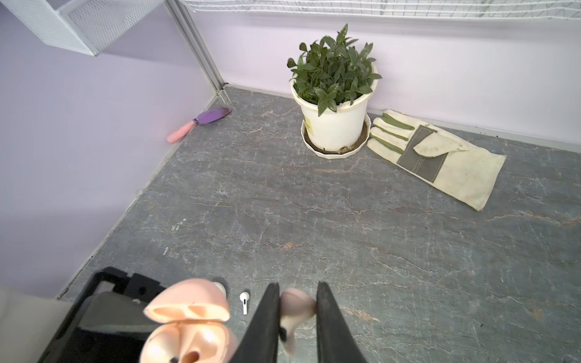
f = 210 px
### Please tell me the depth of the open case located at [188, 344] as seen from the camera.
around 114 mm

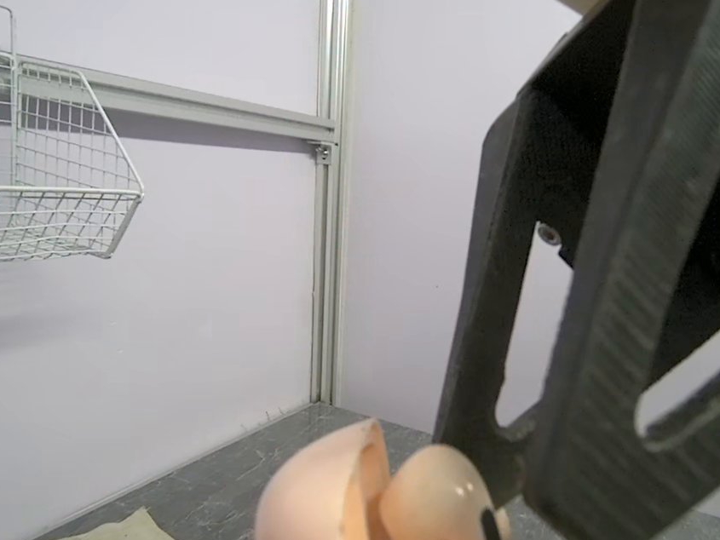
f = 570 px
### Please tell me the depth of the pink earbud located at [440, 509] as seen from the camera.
around 80 mm

